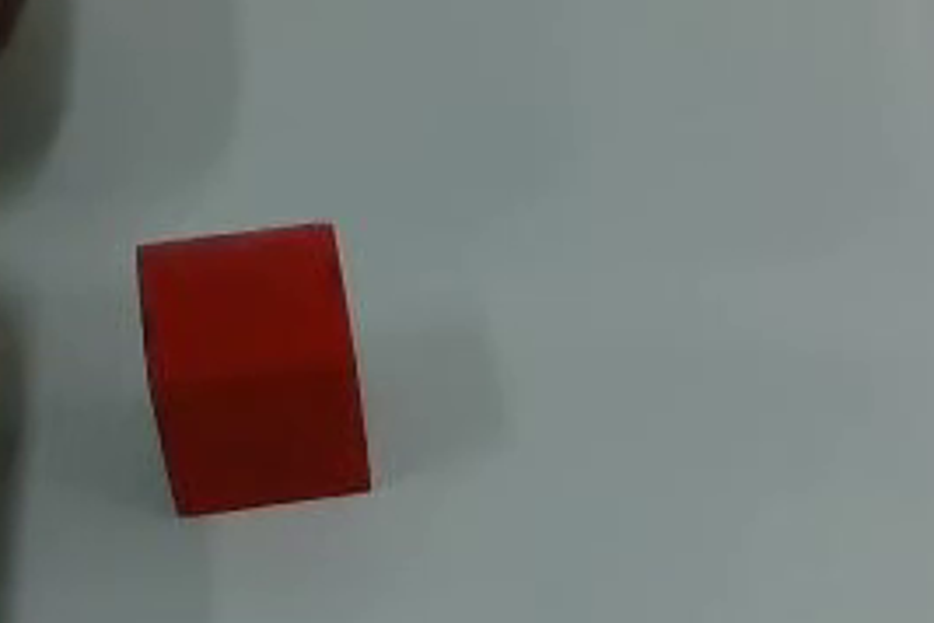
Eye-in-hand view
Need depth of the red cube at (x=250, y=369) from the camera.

It's about 493 mm away.

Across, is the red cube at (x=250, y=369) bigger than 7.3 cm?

no

